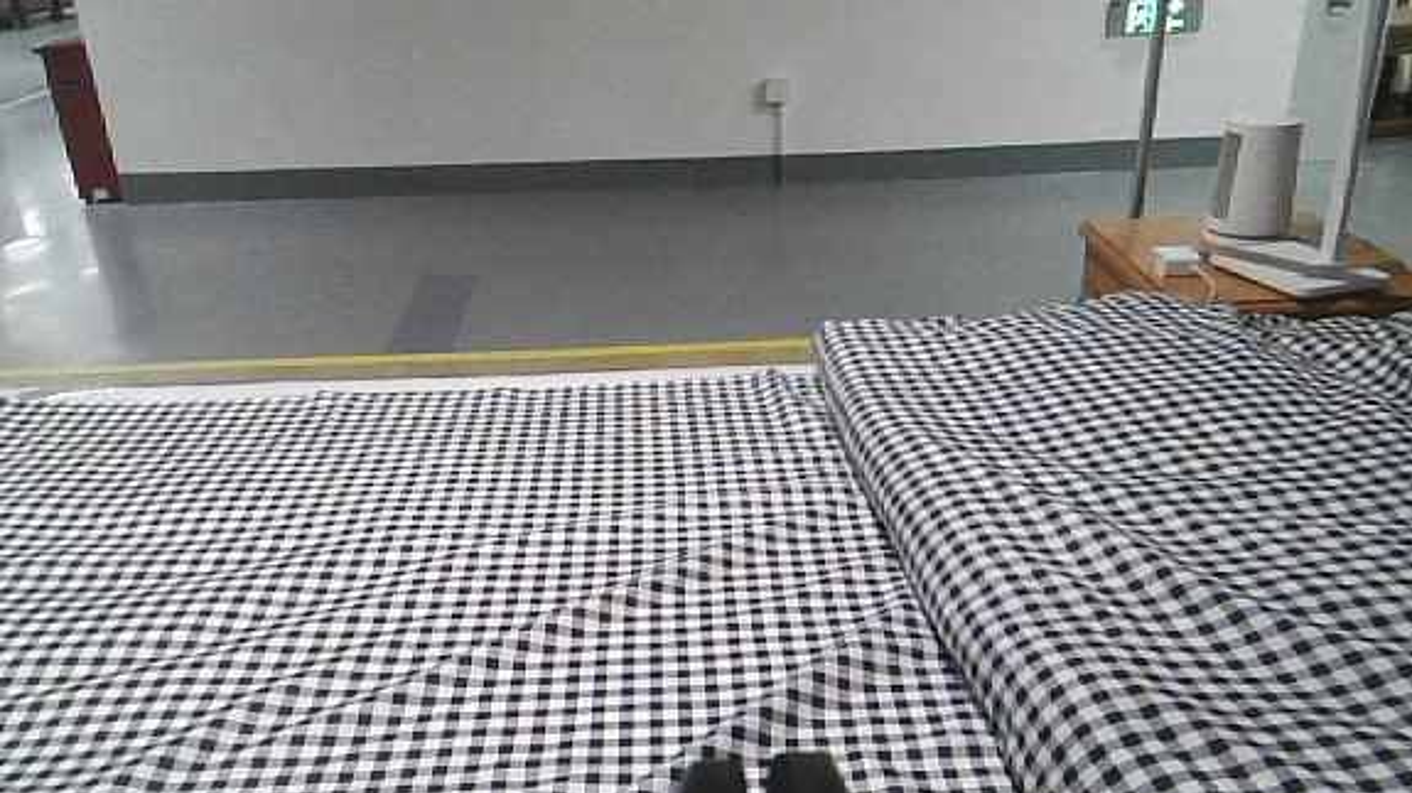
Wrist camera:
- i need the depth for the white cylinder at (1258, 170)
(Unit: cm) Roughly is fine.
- The white cylinder at (1258, 170) sits about 190 centimeters away.
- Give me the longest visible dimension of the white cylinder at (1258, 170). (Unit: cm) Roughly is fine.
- Roughly 18 centimeters.
